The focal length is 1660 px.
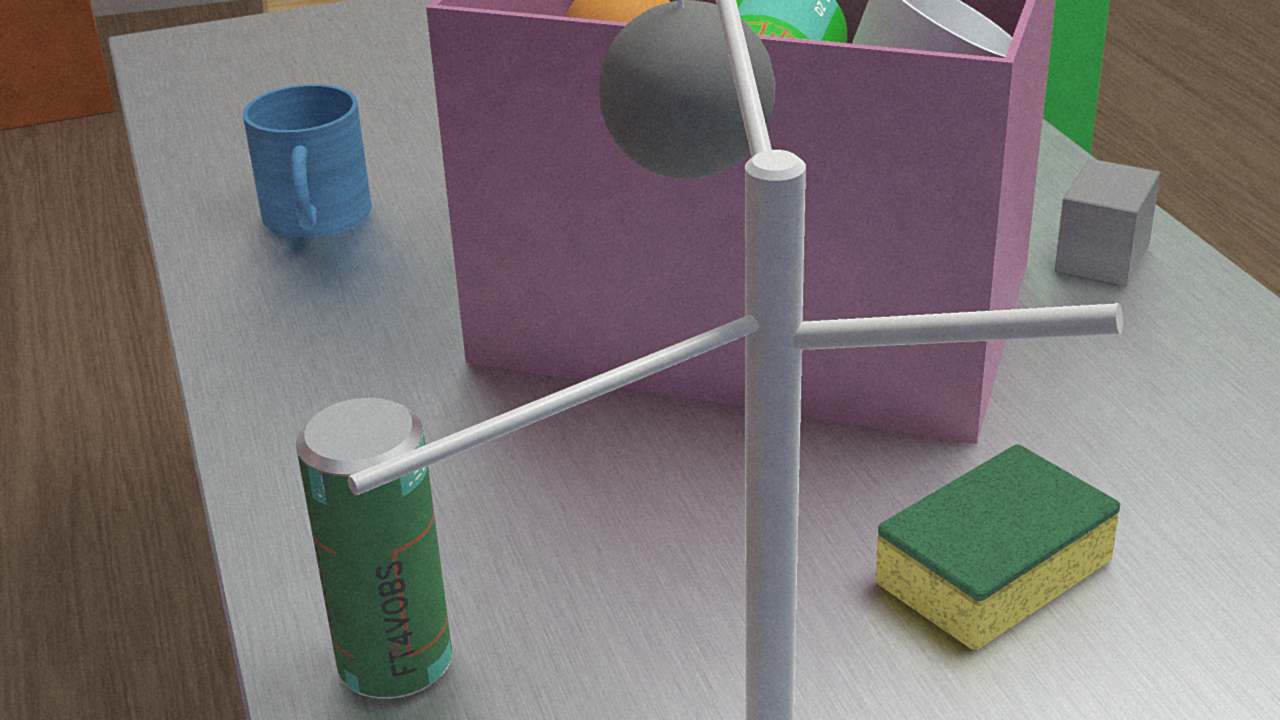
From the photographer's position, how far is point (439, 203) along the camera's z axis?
1150 mm

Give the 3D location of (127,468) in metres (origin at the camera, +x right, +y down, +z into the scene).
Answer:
(-0.612, 0.130, 1.987)

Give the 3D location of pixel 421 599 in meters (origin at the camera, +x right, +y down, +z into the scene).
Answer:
(-0.095, 0.104, 0.725)

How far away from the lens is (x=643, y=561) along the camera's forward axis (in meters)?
0.824

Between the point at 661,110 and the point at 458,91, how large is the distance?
0.305 meters

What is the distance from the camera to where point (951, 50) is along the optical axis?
0.851m

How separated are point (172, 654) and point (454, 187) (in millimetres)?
970

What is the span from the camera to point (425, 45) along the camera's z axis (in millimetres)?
1387

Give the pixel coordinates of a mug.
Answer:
(308, 162)

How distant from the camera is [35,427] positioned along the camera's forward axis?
2.066 m

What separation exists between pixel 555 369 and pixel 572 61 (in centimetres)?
19.4

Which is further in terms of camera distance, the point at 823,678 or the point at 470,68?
the point at 470,68

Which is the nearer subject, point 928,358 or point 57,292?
point 928,358

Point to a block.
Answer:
(1106, 222)

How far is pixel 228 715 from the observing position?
163.8 cm

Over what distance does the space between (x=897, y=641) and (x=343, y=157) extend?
526 millimetres

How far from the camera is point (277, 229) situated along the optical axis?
1120mm

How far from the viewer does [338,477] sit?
67.8cm

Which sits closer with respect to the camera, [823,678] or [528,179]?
[823,678]
